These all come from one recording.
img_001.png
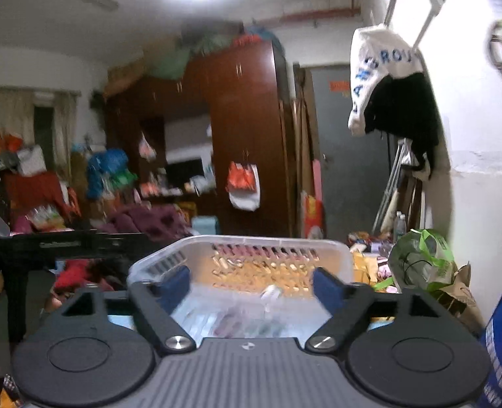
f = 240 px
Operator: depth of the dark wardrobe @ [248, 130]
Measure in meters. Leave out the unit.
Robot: 2.44
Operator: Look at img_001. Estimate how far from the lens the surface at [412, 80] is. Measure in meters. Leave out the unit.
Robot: 0.93
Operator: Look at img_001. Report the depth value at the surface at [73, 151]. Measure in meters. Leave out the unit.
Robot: 2.95
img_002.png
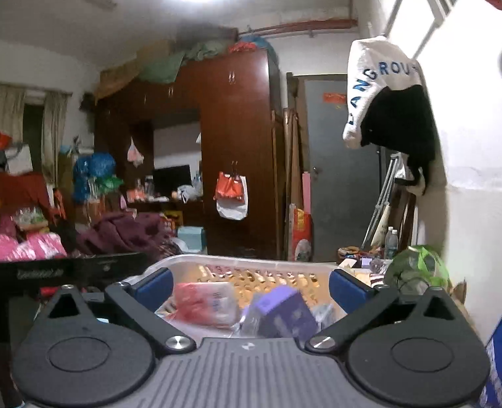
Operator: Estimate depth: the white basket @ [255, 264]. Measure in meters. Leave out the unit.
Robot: 0.36
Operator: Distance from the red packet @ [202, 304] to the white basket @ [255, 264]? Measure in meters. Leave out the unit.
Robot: 0.11
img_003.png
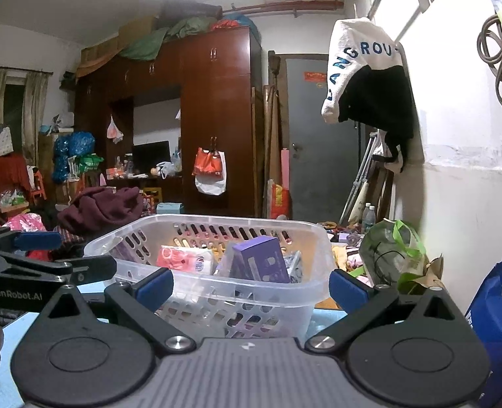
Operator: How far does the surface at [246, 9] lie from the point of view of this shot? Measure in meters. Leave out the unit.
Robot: 2.38
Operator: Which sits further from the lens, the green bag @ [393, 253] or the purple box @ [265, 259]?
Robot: green bag
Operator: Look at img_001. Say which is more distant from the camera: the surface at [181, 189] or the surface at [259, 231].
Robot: surface at [181, 189]
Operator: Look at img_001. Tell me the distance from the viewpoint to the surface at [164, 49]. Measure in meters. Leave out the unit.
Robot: 2.66
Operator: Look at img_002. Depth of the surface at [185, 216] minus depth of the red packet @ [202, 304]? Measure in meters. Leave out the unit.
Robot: 2.46
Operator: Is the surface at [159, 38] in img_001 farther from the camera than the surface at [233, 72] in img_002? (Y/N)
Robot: Y
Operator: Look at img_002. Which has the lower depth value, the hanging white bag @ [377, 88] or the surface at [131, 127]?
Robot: hanging white bag @ [377, 88]
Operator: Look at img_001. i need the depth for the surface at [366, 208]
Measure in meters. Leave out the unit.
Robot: 2.44
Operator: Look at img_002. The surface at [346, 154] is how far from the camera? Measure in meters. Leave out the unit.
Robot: 2.42
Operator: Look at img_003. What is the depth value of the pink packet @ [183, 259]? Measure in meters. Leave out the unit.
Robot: 0.31
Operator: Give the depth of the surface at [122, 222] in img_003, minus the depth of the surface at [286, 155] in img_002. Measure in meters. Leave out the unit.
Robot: -1.69
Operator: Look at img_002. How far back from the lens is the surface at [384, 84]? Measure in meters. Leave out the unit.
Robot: 0.93
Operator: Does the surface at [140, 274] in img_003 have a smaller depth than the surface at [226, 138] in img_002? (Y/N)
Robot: Y
